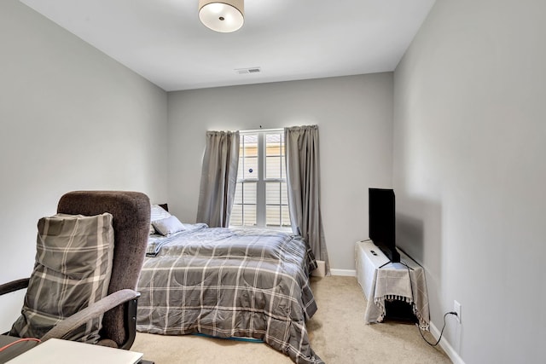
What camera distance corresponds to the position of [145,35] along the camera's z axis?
242 centimetres

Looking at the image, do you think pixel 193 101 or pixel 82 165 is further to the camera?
pixel 193 101

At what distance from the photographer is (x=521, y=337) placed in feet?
3.62

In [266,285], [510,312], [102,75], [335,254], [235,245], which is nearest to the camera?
[510,312]

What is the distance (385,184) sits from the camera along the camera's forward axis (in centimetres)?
330

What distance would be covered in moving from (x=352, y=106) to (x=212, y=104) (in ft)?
7.01

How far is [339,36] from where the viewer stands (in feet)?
8.04

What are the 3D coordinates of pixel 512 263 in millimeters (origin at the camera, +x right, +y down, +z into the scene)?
(1157, 396, 1161)

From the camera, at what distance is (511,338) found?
1.16 m

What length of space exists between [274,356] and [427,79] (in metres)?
2.63

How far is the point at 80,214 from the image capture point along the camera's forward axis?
4.33ft

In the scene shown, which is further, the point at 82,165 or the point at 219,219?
the point at 219,219

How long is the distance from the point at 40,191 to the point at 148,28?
1.79 meters

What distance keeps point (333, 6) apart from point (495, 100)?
57.2 inches

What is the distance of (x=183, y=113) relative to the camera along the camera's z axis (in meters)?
3.92

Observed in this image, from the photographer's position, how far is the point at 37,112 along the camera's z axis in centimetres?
208

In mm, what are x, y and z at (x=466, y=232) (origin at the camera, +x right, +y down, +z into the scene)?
(1252, 326, 1556)

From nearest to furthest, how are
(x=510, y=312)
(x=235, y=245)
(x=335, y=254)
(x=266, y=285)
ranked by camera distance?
(x=510, y=312) → (x=266, y=285) → (x=235, y=245) → (x=335, y=254)

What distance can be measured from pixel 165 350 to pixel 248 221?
7.01 feet

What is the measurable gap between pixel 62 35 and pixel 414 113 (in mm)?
3554

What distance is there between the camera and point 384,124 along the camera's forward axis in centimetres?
329

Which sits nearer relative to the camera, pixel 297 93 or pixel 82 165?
pixel 82 165

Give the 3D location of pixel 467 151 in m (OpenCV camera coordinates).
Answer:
(1.26, -0.20, 1.56)
